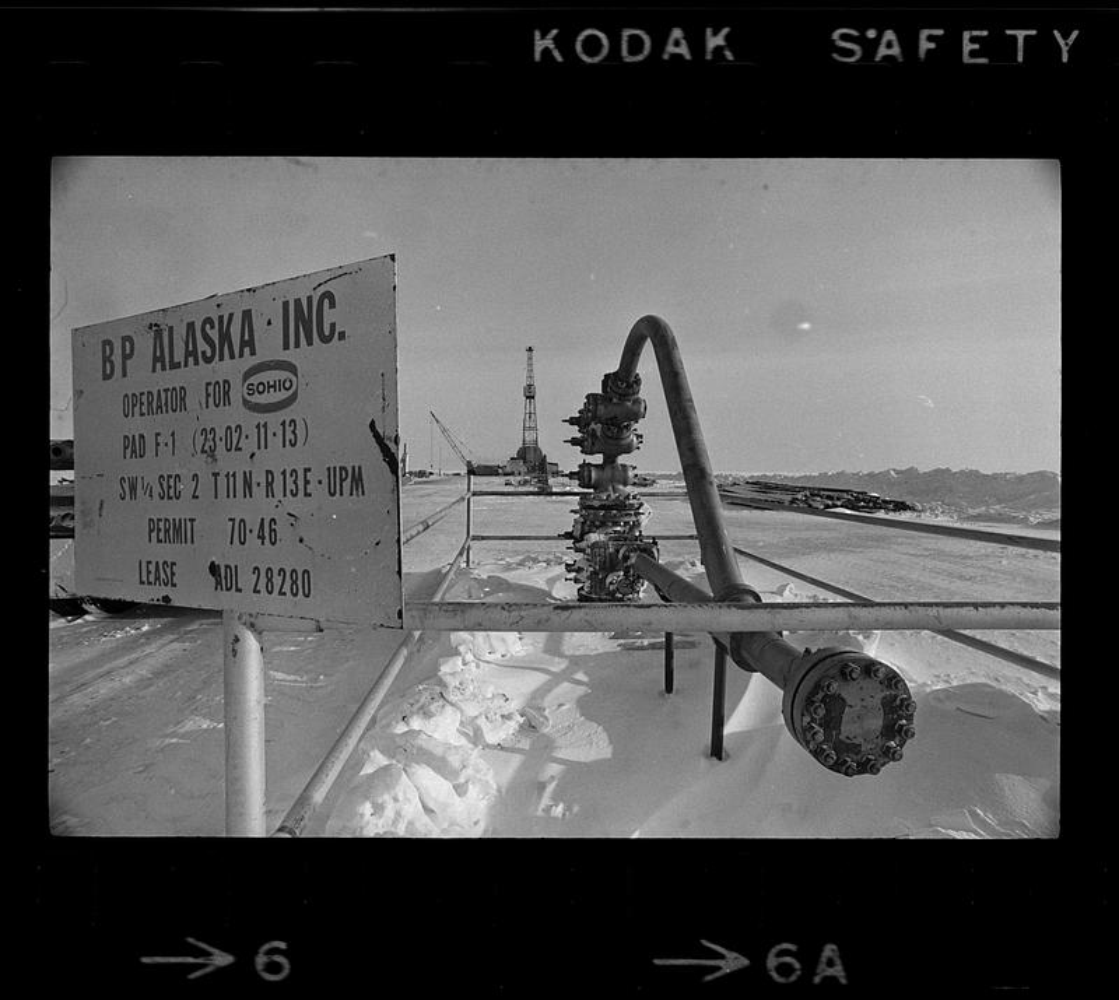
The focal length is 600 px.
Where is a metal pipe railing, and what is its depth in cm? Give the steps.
Location: (729, 618)
Endpoints: (404, 618), (1059, 613)
Size in the image = √((1059 − 404)² + (618 − 613)²) = 655 px
True size ≈ 166.2 cm
Distance from the camera = focal length × true size / size in the image = 600 × 166.2 / 655 = 152.2 cm
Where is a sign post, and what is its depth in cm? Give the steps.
Location: (246, 474)
Endpoints: (230, 831), (255, 290)
Size in the image = √((255 − 230)² + (831 − 290)²) = 542 px
True size ≈ 142.7 cm
Distance from the camera = focal length × true size / size in the image = 600 × 142.7 / 542 = 158.0 cm
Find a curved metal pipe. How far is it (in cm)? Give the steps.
Location: (701, 490)
Endpoints: (639, 319), (779, 686)
Size in the image = √((779 − 639)² + (686 − 319)²) = 393 px
True size ≈ 194.5 cm
Distance from the camera = focal length × true size / size in the image = 600 × 194.5 / 393 = 296.9 cm
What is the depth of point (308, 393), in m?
1.515
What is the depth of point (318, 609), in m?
1.501
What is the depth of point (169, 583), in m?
1.639
